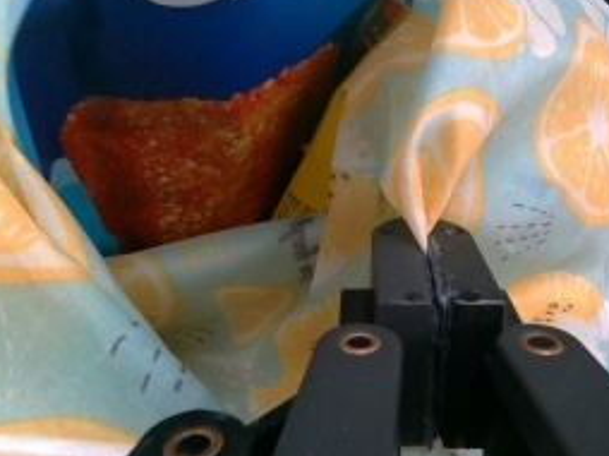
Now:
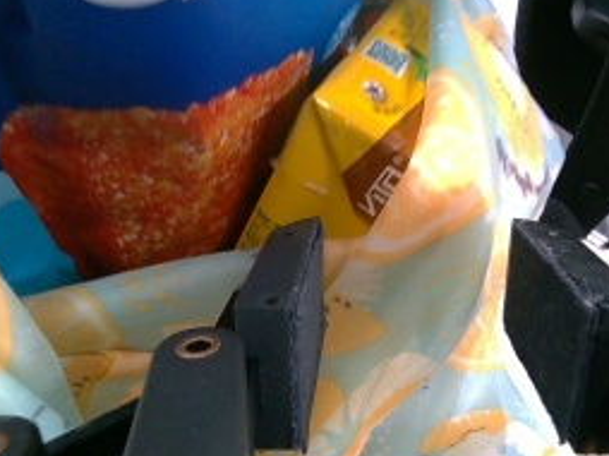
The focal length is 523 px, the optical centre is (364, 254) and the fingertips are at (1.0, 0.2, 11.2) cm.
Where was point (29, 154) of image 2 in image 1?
[88, 142]
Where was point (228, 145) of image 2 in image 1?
[264, 131]
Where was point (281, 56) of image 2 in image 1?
[313, 49]
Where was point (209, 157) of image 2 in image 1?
[247, 142]
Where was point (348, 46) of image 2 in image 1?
[372, 39]
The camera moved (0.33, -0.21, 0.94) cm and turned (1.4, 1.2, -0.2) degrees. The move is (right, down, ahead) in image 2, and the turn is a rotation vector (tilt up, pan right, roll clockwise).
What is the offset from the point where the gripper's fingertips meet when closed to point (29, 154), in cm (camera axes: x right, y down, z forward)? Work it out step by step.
Match in image 1: (88, 142)
Lens distortion: small
Without the rotation = (88, 142) rotated by (-1.4, -1.2, 0.2) degrees = (76, 153)
Disparity in x = 76 − 29 = 47 px
Pixels from centre = 76 − 364 = -288 px
Depth = (focal length × move right − pixels from centre × move ahead) ÷ disparity = (523 × 0.33 − (-288) × 0.94) ÷ 47 = (172.59 − (-270.72)) ÷ 47 = 443.31 ÷ 47 = 9.4 cm
Right of the camera = (x − centre x) × depth ÷ focal length = (29 − 364) × 9.4 ÷ 523 = -6.0 cm
Down from the camera = (y − centre y) × depth ÷ focal length = (154 − 254) × 9.4 ÷ 523 = -1.8 cm
Offset = (right, down, depth) − fingertips = (-6.0, -1.8, 9.4) − (1.0, 0.2, 11.2) = (-7.0, -2.0, -1.8) cm
Between the fingers? no
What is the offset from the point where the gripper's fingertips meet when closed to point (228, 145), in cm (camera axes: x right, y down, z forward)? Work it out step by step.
Match in image 1: (264, 131)
Lens distortion: small
Without the rotation = (264, 131) rotated by (-1.4, -1.2, 0.2) degrees = (254, 144)
Disparity in x = 254 − 228 = 26 px
Pixels from centre = 254 − 364 = -110 px
Depth = (focal length × move right − pixels from centre × move ahead) ÷ disparity = (523 × 0.33 − (-110) × 0.94) ÷ 26 = (172.59 − (-103.4)) ÷ 26 = 275.99 ÷ 26 = 10.6 cm
Right of the camera = (x − centre x) × depth ÷ focal length = (228 − 364) × 10.6 ÷ 523 = -2.8 cm
Down from the camera = (y − centre y) × depth ÷ focal length = (145 − 254) × 10.6 ÷ 523 = -2.2 cm
Offset = (right, down, depth) − fingertips = (-2.8, -2.2, 10.6) − (1.0, 0.2, 11.2) = (-3.8, -2.4, -0.6) cm
Between the fingers? no
